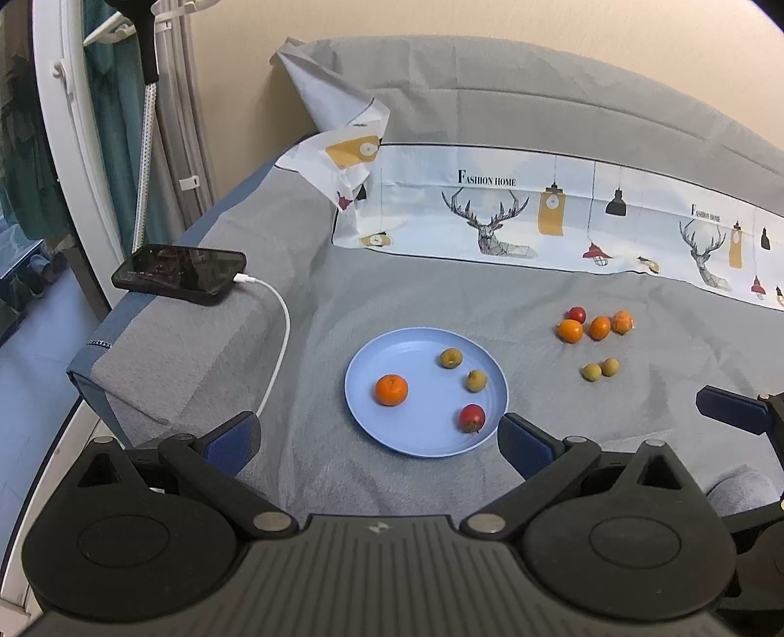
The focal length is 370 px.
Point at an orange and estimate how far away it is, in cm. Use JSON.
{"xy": [390, 388], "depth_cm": 40.6}
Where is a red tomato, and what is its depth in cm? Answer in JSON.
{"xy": [472, 416], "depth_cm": 38.1}
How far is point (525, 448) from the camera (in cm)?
11.3
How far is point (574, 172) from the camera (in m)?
0.642
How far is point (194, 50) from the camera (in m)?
0.688
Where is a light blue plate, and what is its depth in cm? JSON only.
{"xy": [420, 428], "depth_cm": 39.2}
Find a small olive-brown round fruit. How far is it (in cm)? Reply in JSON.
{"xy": [450, 356], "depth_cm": 45.1}
